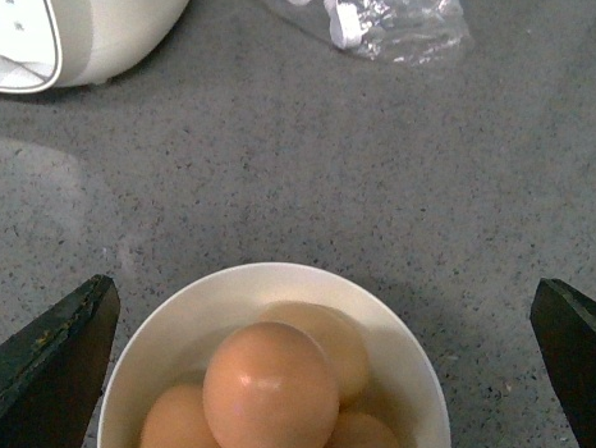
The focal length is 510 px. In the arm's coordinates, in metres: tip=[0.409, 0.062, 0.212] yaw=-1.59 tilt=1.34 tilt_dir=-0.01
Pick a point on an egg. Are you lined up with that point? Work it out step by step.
Egg: at (270, 385)
Where the gripper would land if lowered straight down: (305, 423)
Gap right in the image ≈ -0.010 m
Gap up in the image ≈ 0.007 m
Image right, in the arm's axes = (cos(yaw), sin(yaw)) = (cos(-1.59), sin(-1.59)) = (-0.019, -1.000)
Image up, in the arm's axes = (-sin(yaw), cos(yaw)) = (1.000, -0.019)
Move = gap right × image right + gap up × image up = -0.010 × (-0.019, -1.000) + 0.007 × (1.000, -0.019) = (0.007, 0.010) m
Target = tip + move = (0.409, 0.062) + (0.007, 0.010) = (0.416, 0.072) m
Length of the move = √(0.007² + 0.010²) = 0.012 m
Lined up (within 0.02 m)? 0.012 < 0.02, so yes
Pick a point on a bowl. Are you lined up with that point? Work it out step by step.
Bowl: at (174, 343)
Where the gripper would land if lowered straight down: (305, 423)
Gap right in the image ≈ -0.049 m
Gap up in the image ≈ 0.043 m
Image right, in the arm's axes = (cos(yaw), sin(yaw)) = (cos(-1.59), sin(-1.59)) = (-0.019, -1.000)
Image up, in the arm's axes = (-sin(yaw), cos(yaw)) = (1.000, -0.019)
Move = gap right × image right + gap up × image up = -0.049 × (-0.019, -1.000) + 0.043 × (1.000, -0.019) = (0.044, 0.048) m
Target = tip + move = (0.409, 0.062) + (0.044, 0.048) = (0.453, 0.110) m
Length of the move = √(0.044² + 0.048²) = 0.065 m
Lined up (within 0.02 m)? 0.065 ≥ 0.02, so no
